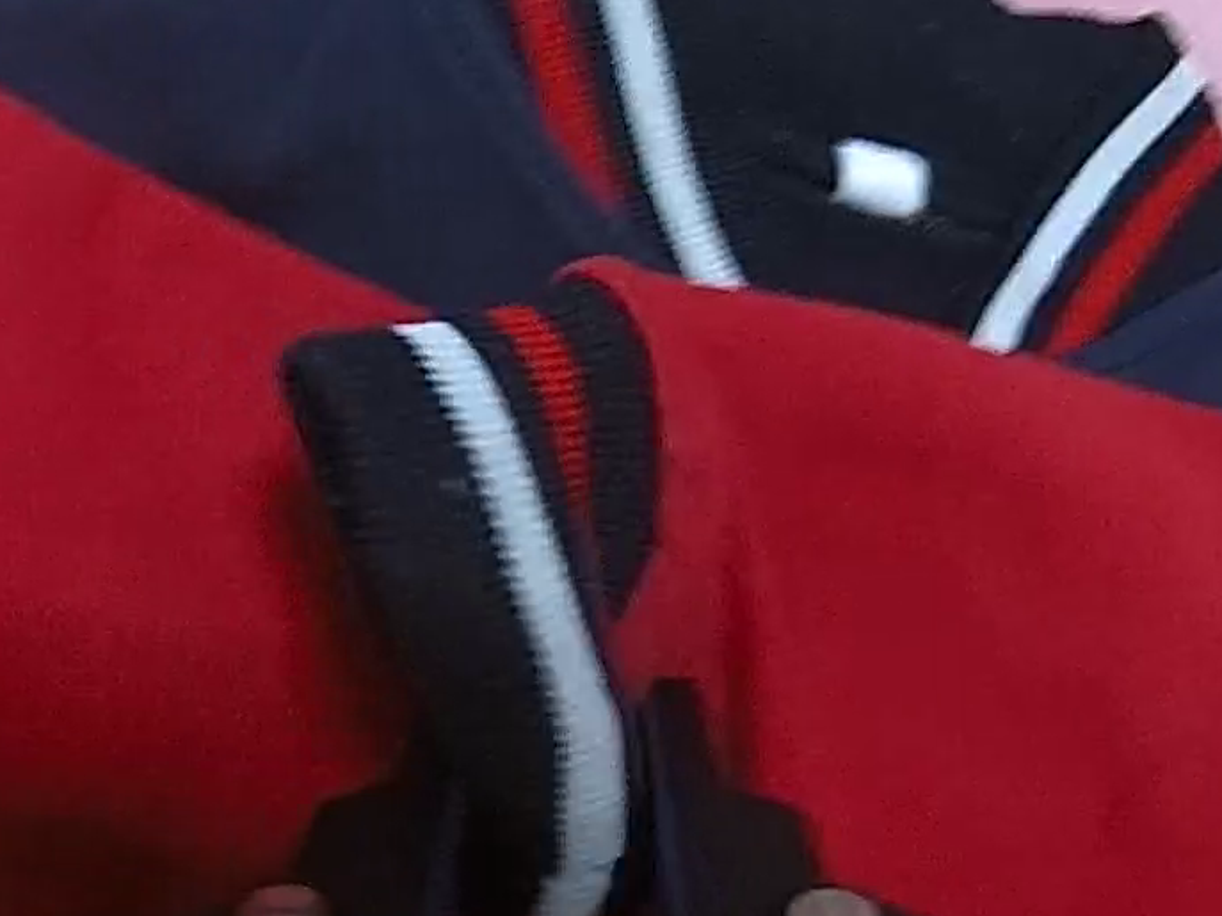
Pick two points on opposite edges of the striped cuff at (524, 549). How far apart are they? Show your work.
Real span ≈ 6.6 cm
Edge pixels: (448, 321), (641, 900)
Span in the image = √((641 - 448)² + (900 - 321)²) = 610 px
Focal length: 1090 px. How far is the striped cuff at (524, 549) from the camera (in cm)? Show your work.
Depth = focal length × real span / span in the image = 1090 × 6.6 / 610 = 11.8 cm
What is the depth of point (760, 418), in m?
0.144
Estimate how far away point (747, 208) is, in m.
0.182
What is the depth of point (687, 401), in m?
0.139
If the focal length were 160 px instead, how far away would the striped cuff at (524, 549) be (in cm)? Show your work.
Depth = focal length × real span / span in the image = 160 × 6.6 / 610 = 1.7 cm
